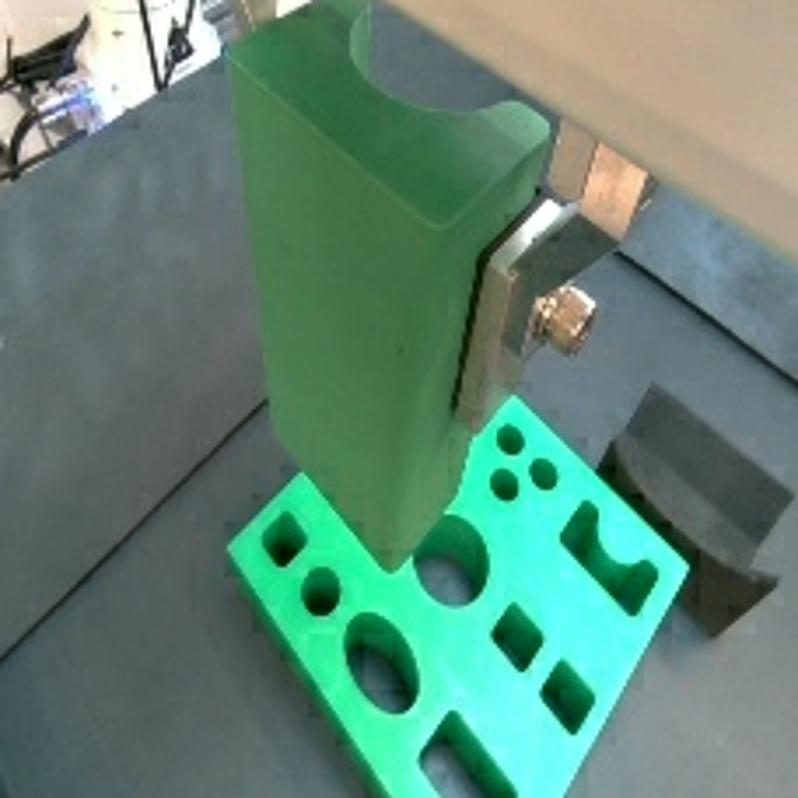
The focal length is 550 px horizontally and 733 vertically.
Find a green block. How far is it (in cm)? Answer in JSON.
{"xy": [516, 684], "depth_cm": 33.8}
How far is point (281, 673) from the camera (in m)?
0.385
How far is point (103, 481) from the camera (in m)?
0.448
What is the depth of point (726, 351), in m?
0.529
